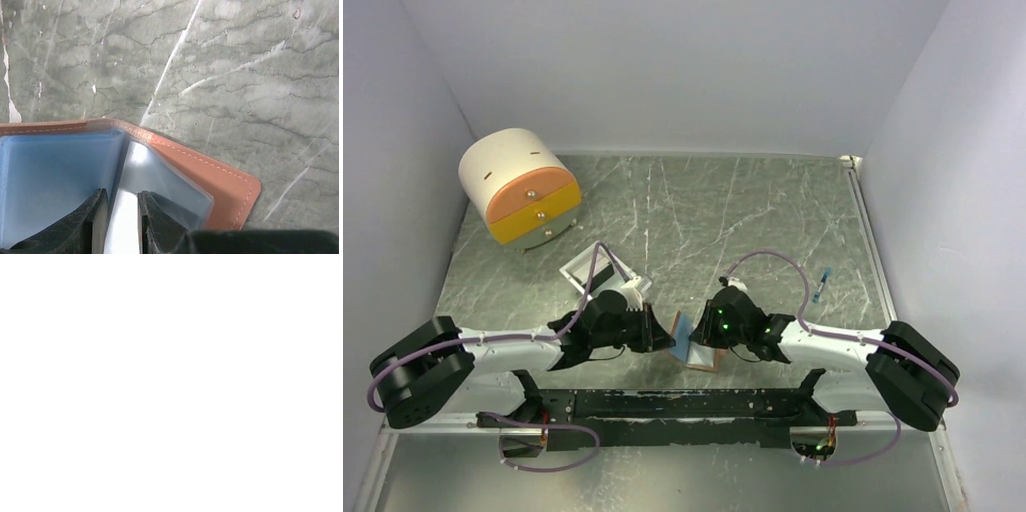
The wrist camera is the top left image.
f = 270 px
(1) Range to the pale blue pockets @ x=46, y=185?
(A) 0.238 metres
(B) 0.447 metres
(C) 0.127 metres
(D) 0.068 metres
Solution: C
(2) Should the end effector go left or right so it's aligned with the pale blue pockets @ x=46, y=185?
(A) left
(B) right
Solution: A
